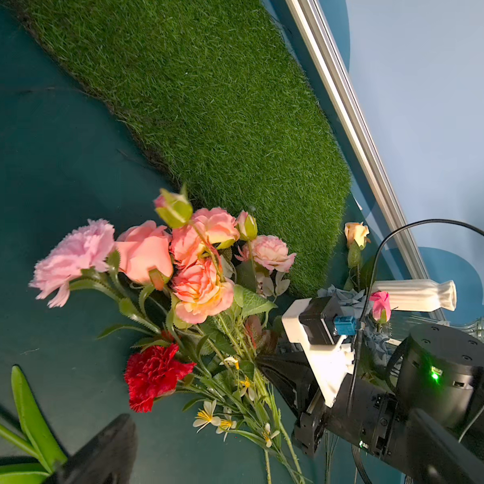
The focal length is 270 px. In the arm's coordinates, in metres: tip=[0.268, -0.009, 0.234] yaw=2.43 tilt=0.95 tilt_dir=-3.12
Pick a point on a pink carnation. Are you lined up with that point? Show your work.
Pink carnation: at (83, 249)
Where the gripper would land if lowered straight down: (97, 339)
Offset right in the picture ~ -0.026 m
Offset up in the picture ~ 0.069 m
Picture right, in the arm's axes = (cos(yaw), sin(yaw)) = (cos(2.43), sin(2.43)) = (-0.757, 0.653)
Picture up, in the arm's axes = (-sin(yaw), cos(yaw)) = (-0.653, -0.757)
Move = offset right * picture right + offset up * picture up = -0.026 * (-0.757, 0.653) + 0.069 * (-0.653, -0.757) = (-0.025, -0.069) m
Target = tip + move = (0.268, -0.009) + (-0.025, -0.069) = (0.243, -0.078) m
Length of the move = sqrt((-0.025)**2 + (-0.069)**2) = 0.073 m
Lined up (within 0.02 m)? 0.073 >= 0.02, so no
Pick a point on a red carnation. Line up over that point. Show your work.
Red carnation: at (156, 372)
Where the gripper would land if lowered straight down: (97, 339)
Offset right in the picture ~ 0.036 m
Offset up in the picture ~ -0.025 m
Picture right, in the arm's axes = (cos(yaw), sin(yaw)) = (cos(2.43), sin(2.43)) = (-0.757, 0.653)
Picture up, in the arm's axes = (-sin(yaw), cos(yaw)) = (-0.653, -0.757)
Move = offset right * picture right + offset up * picture up = 0.036 * (-0.757, 0.653) + (-0.025) * (-0.653, -0.757) = (-0.011, 0.042) m
Target = tip + move = (0.268, -0.009) + (-0.011, 0.042) = (0.257, 0.033) m
Length of the move = sqrt((-0.011)**2 + 0.042**2) = 0.043 m
Already lined up (within 0.02 m)? 0.043 >= 0.02, so no
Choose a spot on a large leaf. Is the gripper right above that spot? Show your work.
Large leaf: at (51, 456)
Where the gripper would land if lowered straight down: (97, 339)
Offset right in the picture ~ -0.028 m
Offset up in the picture ~ -0.084 m
Picture right, in the arm's axes = (cos(yaw), sin(yaw)) = (cos(2.43), sin(2.43)) = (-0.757, 0.653)
Picture up, in the arm's axes = (-sin(yaw), cos(yaw)) = (-0.653, -0.757)
Move = offset right * picture right + offset up * picture up = -0.028 * (-0.757, 0.653) + (-0.084) * (-0.653, -0.757) = (0.076, 0.045) m
Target = tip + move = (0.268, -0.009) + (0.076, 0.045) = (0.344, 0.036) m
Length of the move = sqrt(0.076**2 + 0.045**2) = 0.088 m
Lined up (within 0.02 m)? 0.088 >= 0.02, so no
